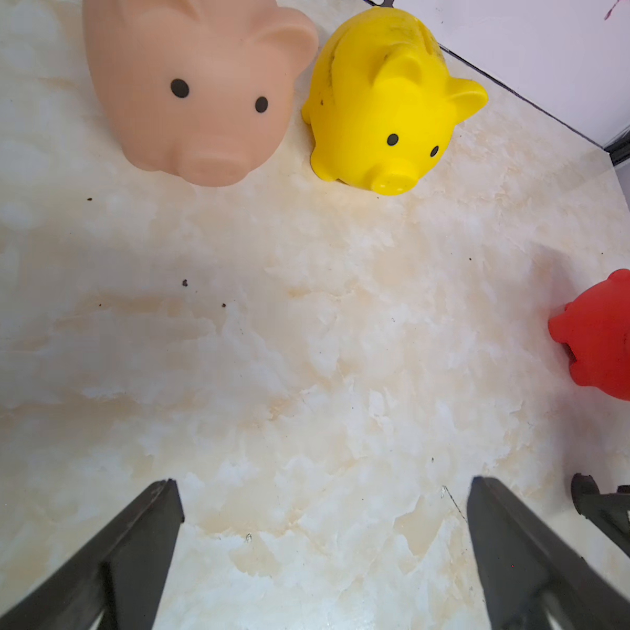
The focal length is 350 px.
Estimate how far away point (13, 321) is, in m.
0.17
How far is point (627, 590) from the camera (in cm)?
31.9
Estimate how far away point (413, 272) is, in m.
0.31
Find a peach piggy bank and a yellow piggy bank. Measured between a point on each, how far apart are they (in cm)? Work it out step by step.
Peach piggy bank: pixel (197, 66), depth: about 14.8 cm
Yellow piggy bank: pixel (386, 106), depth: about 21.5 cm
Difference in the image plane: about 9.4 cm
Depth difference = 21.5 - 14.8 = 6.7 cm
Straight-line distance = sqrt(difference in the image plane^2 + depth difference^2) = sqrt(9.4^2 + 6.7^2) = 11.5 cm
